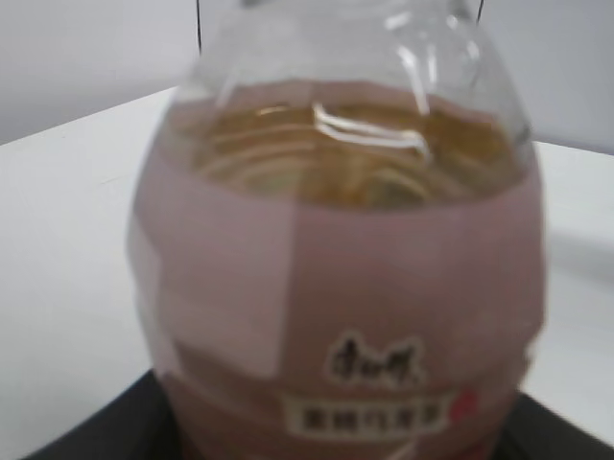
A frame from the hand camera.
How far would I have to move to get from the spot at pixel (595,185) to the spot at pixel (535,385) in a straight line? (Unit: centimeters) 28.5
How far would I have to move to get from the spot at pixel (8,136) to the spot at pixel (70,207) in a straight line? (Unit: centimeters) 25.0
How far would I have to move to get from the spot at pixel (75,75) to the spot at pixel (63,262) in a straight line? (Unit: centimeters) 37.1
Looking at this photo, would you say the spot at pixel (535,385) is nearer to the camera than the spot at pixel (75,75)? (yes/no) yes
Report the depth value at the spot at pixel (595,185). (Unit: centimeters) 45.4
Which one is more in the foreground, the spot at pixel (8,136) or the spot at pixel (63,262)? spot at pixel (63,262)
Please report the distance between the lens and the spot at pixel (584,212). (Unit: centimeters) 40.6
What is the depth value of the spot at pixel (70,207)? (Unit: centimeters) 38.0
